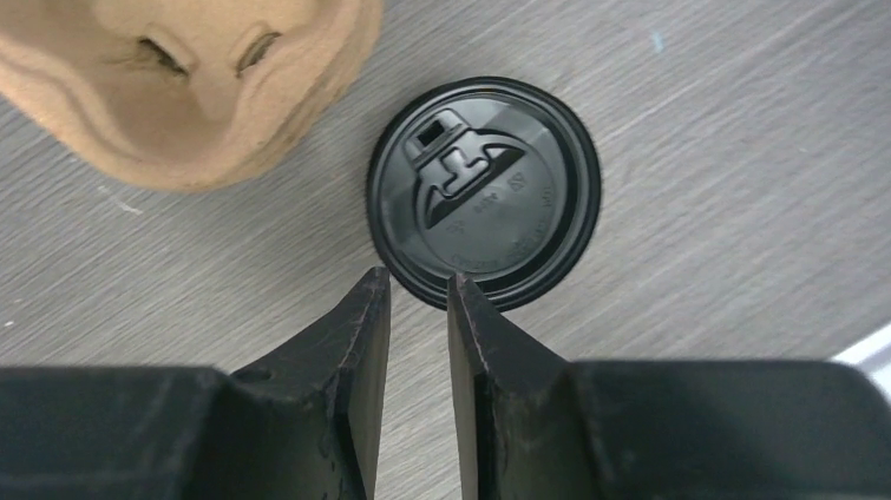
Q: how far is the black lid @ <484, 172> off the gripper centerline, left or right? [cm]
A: Looks like 2.5 centimetres right.
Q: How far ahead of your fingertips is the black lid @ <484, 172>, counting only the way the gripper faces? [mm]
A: Approx. 62 millimetres.
